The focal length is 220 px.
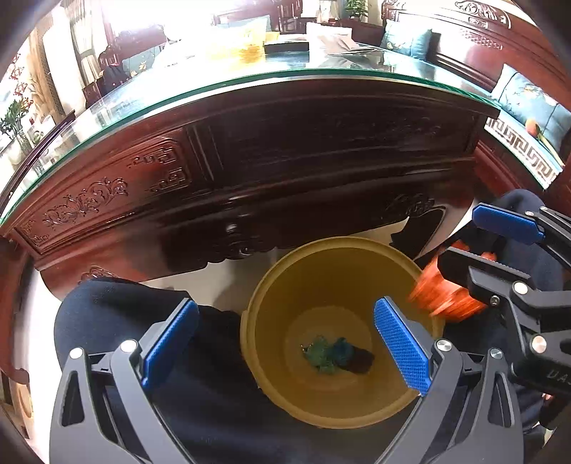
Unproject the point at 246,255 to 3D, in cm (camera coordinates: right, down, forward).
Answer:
(-6.2, 2.7, 33.4)

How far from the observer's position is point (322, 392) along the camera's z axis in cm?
39.0

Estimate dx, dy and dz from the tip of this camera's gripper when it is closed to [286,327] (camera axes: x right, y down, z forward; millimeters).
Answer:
(1, 170, 346)

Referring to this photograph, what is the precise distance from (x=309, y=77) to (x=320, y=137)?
0.081 meters

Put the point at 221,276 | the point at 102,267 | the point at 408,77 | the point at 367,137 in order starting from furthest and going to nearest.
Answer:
the point at 221,276
the point at 102,267
the point at 367,137
the point at 408,77

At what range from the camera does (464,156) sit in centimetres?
29.9

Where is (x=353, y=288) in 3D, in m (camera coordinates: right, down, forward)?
(0.141, 0.107, 0.443)

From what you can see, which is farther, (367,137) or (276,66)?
(367,137)

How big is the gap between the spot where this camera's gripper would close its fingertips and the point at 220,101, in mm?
170

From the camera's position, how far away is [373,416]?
18.8 centimetres

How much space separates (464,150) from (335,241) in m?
0.314

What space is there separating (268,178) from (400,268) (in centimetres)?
24.3

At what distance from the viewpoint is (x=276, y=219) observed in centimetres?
30.2

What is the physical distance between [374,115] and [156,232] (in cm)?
32.2

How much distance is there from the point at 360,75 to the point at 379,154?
0.127 m

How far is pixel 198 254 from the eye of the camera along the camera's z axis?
1.027 feet

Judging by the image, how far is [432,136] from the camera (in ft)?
0.829

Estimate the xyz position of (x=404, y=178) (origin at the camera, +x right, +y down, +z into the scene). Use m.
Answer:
(0.185, -0.095, 0.301)

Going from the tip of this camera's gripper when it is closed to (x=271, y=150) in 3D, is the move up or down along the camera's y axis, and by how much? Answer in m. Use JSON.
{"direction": "up", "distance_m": 0.134}

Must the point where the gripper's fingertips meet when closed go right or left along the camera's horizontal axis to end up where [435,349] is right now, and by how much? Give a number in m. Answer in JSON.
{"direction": "right", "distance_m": 0.055}

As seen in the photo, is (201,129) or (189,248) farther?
(189,248)

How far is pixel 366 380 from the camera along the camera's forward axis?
0.395 meters

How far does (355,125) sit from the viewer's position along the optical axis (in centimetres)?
22.3

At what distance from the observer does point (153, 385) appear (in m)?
0.054

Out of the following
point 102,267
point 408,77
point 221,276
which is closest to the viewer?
point 408,77

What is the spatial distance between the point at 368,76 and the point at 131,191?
0.987ft

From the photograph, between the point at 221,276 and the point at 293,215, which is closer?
the point at 293,215
